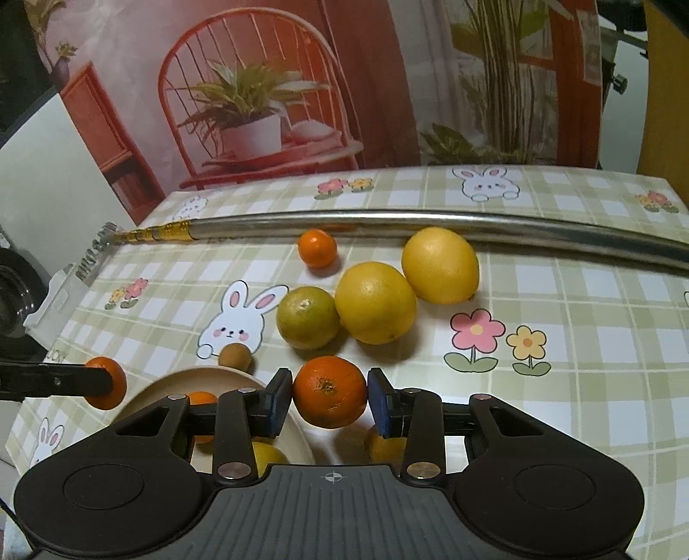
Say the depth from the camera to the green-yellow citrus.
24.8 centimetres.
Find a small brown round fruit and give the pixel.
column 235, row 357
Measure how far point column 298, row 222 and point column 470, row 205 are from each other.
20.6 centimetres.
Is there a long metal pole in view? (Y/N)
Y.
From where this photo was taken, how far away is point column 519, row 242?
26.9 centimetres.
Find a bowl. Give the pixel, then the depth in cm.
column 207, row 373, 24.8 centimetres
